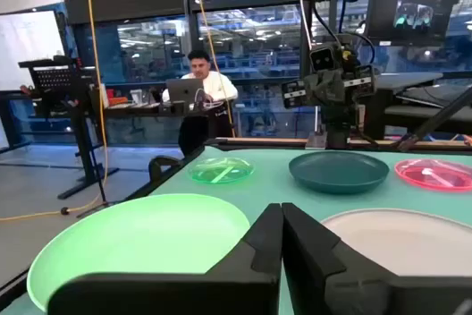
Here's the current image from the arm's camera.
which direction should the robot hand go, and how much, to face the light green plate seen at column 164, row 233 straight on
A rough figure will do.
The sideways and vertical offset from the gripper's axis to the light green plate seen at column 164, row 233 is 6 in to the left and 7 in down.

how far forward must the claw go to be level with the light green plate seen at column 164, row 233
A rough figure will do.
In the pointing direction, the distance still to close between the jaws and the light green plate seen at column 164, row 233 is 11 in.

